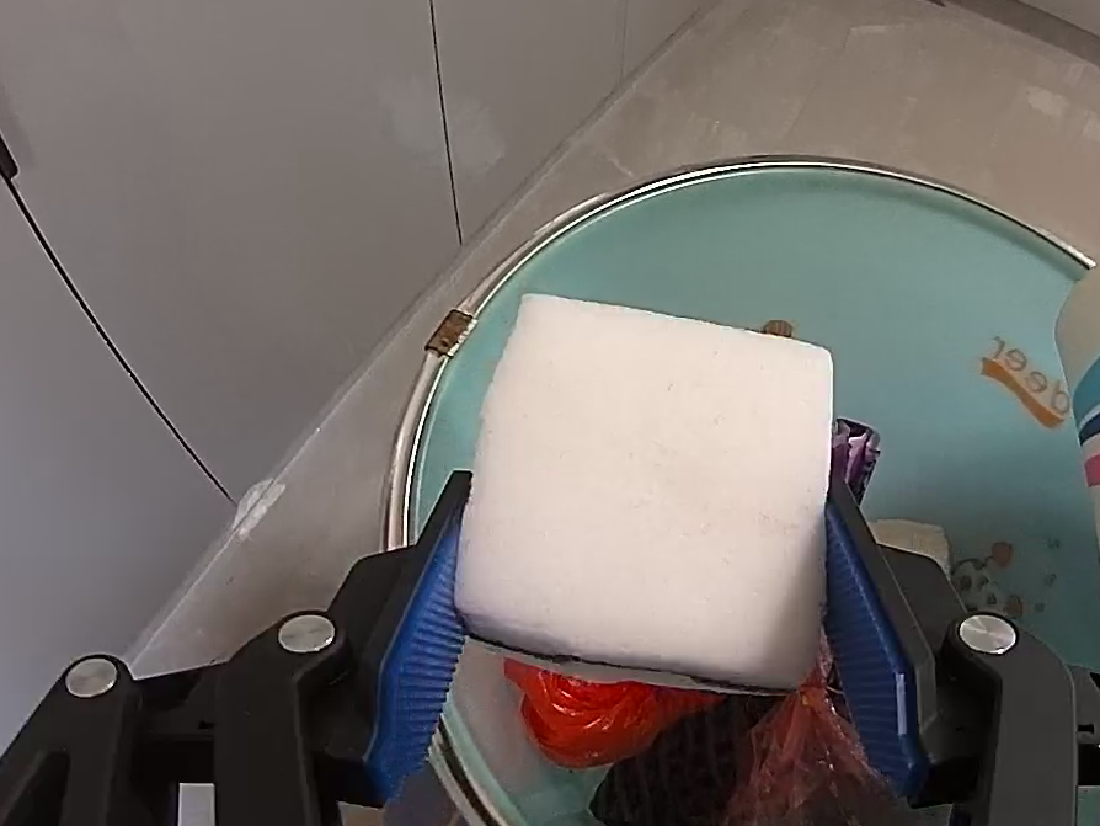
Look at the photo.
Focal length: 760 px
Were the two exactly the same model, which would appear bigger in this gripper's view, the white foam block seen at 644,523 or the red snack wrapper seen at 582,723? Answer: the white foam block
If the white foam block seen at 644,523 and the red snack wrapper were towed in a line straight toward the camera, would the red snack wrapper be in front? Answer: no
